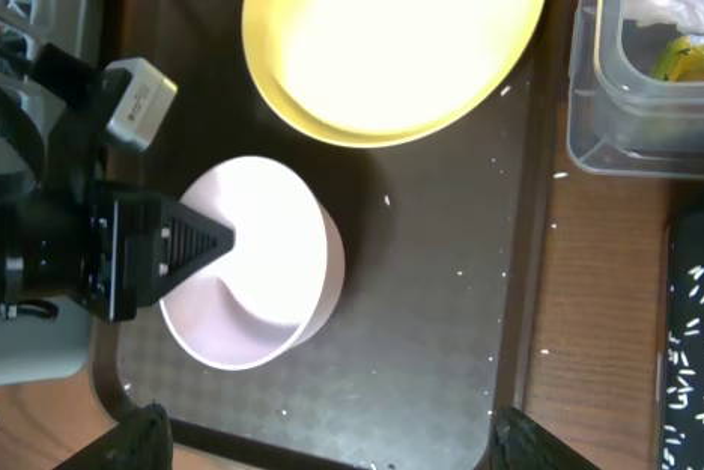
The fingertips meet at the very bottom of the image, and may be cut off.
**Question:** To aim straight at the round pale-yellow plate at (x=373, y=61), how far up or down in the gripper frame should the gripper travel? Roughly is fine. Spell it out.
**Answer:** up by six centimetres

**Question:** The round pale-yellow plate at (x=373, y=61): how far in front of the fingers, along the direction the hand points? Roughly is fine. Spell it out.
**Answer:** twenty-six centimetres

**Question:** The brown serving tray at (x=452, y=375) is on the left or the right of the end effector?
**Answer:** right

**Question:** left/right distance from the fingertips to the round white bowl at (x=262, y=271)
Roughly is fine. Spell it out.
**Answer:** left by four centimetres

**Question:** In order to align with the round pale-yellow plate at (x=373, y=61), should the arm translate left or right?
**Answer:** right

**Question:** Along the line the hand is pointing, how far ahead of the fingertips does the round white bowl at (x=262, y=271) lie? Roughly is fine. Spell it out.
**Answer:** twenty-two centimetres

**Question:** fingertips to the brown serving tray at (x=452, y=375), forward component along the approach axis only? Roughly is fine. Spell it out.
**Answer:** sixteen centimetres

